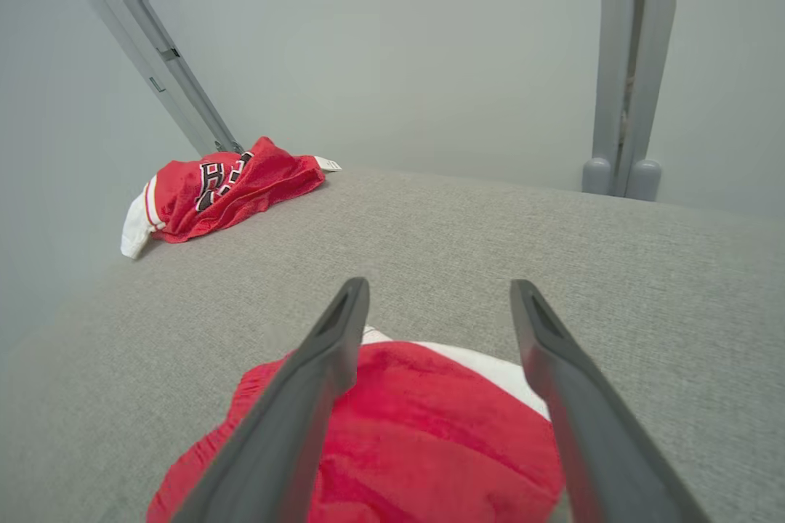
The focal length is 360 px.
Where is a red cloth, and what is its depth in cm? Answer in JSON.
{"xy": [441, 455], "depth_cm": 13.8}
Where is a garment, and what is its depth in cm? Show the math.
Position in the image: (202, 195)
Endpoints: (126, 218), (313, 156)
Apparent span = √((313 − 126)² + (218 − 156)²) = 197 px
Physical span ≈ 23.3 cm
Distance = focal length × physical span / apparent span = 360 × 23.3 / 197 = 42.6 cm
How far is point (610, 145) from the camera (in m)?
0.543
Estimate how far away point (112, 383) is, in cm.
28.5
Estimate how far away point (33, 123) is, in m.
0.651
